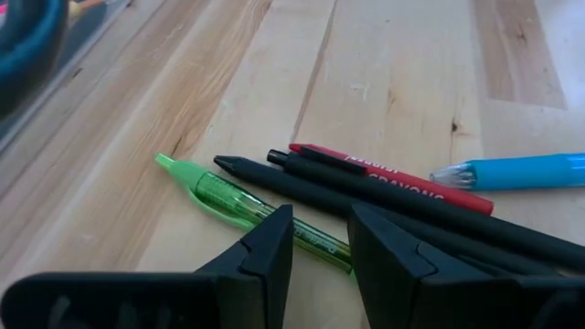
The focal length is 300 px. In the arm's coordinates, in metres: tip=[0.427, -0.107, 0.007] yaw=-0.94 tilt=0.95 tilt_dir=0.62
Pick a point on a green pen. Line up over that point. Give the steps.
Green pen: pixel (239, 200)
Going straight down, the gripper lands at: (320, 225)
Gap right in the picture ≈ -0.032 m
Gap up in the picture ≈ 0.009 m
Picture right, in the arm's axes = (cos(yaw), sin(yaw)) = (cos(-0.94), sin(-0.94)) = (0.590, -0.808)
Picture up, in the arm's axes = (-sin(yaw), cos(yaw)) = (0.808, 0.590)
Move = gap right × picture right + gap up × picture up = -0.032 × (0.590, -0.808) + 0.009 × (0.808, 0.590) = (-0.012, 0.031) m
Goal = tip + move = (0.427, -0.107) + (-0.012, 0.031) = (0.415, -0.076) m
Distance to move = √((-0.012)² + 0.031²) = 0.033 m
Lined up to begin with (within 0.02 m)? 0.033 ≥ 0.02, so no
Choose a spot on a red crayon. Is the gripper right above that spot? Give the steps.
Red crayon: pixel (401, 178)
Going straight down, the gripper lands at: (320, 225)
Gap right in the picture ≈ 0.033 m
Gap up in the picture ≈ 0.018 m
Picture right, in the arm's axes = (cos(yaw), sin(yaw)) = (cos(-0.94), sin(-0.94)) = (0.590, -0.808)
Picture up, in the arm's axes = (-sin(yaw), cos(yaw)) = (0.808, 0.590)
Move = gap right × picture right + gap up × picture up = 0.033 × (0.590, -0.808) + 0.018 × (0.808, 0.590) = (0.034, -0.016) m
Goal = tip + move = (0.427, -0.107) + (0.034, -0.016) = (0.461, -0.123) m
Distance to move = √(0.034² + (-0.016)²) = 0.038 m
Lined up (within 0.02 m)? 0.038 ≥ 0.02, so no
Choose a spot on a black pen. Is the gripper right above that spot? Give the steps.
Black pen: pixel (367, 197)
Going straight down, the gripper lands at: (320, 225)
Gap right in the picture ≈ 0.020 m
Gap up in the picture ≈ 0.012 m
Picture right, in the arm's axes = (cos(yaw), sin(yaw)) = (cos(-0.94), sin(-0.94)) = (0.590, -0.808)
Picture up, in the arm's axes = (-sin(yaw), cos(yaw)) = (0.808, 0.590)
Move = gap right × picture right + gap up × picture up = 0.020 × (0.590, -0.808) + 0.012 × (0.808, 0.590) = (0.021, -0.009) m
Goal = tip + move = (0.427, -0.107) + (0.021, -0.009) = (0.448, -0.116) m
Distance to move = √(0.021² + (-0.009)²) = 0.023 m
Lined up (within 0.02 m)? 0.023 ≥ 0.02, so no
